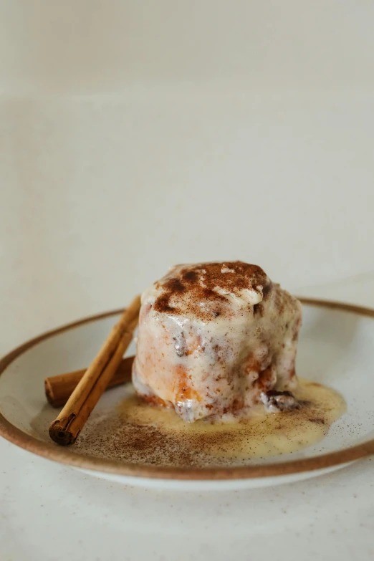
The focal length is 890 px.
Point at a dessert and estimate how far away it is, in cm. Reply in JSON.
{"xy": [217, 341], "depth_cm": 35.7}
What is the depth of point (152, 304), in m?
0.372
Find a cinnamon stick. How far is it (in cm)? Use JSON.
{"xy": [95, 379], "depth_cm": 38.0}
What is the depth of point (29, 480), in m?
0.341
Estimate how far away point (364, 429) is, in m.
0.348
